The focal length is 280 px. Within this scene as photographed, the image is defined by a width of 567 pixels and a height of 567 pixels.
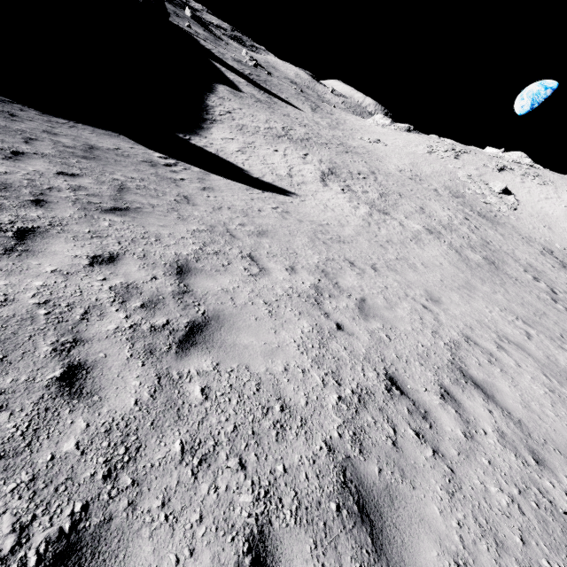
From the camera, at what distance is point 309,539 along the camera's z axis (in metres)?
2.08

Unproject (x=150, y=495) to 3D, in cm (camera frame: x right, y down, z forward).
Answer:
(-91, 144, 193)

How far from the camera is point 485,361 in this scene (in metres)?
6.35

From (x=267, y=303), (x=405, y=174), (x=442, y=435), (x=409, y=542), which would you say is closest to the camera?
(x=409, y=542)

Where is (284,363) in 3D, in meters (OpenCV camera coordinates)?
(0.02, 1.06, 3.74)

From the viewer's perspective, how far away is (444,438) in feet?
12.2

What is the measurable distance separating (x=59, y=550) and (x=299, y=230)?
10.3m

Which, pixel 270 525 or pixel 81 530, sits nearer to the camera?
pixel 81 530

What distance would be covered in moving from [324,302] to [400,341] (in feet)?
5.62

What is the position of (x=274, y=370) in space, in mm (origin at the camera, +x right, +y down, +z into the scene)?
(-116, 1089, 3537)

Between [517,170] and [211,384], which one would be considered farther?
[517,170]

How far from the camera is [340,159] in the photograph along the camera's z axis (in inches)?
1177

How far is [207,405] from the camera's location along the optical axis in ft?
8.93

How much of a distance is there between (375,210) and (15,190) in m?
18.7

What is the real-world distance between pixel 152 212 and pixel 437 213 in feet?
79.4

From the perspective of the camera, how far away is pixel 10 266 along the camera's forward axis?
10.8ft

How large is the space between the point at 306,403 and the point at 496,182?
167ft

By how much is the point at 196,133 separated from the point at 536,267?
85.4 feet

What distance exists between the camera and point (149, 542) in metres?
1.72

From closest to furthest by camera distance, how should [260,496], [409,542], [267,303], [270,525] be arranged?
[270,525] → [260,496] → [409,542] → [267,303]

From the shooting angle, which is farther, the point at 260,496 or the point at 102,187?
the point at 102,187

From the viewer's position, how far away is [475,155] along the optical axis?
5031 cm

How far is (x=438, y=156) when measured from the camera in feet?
156
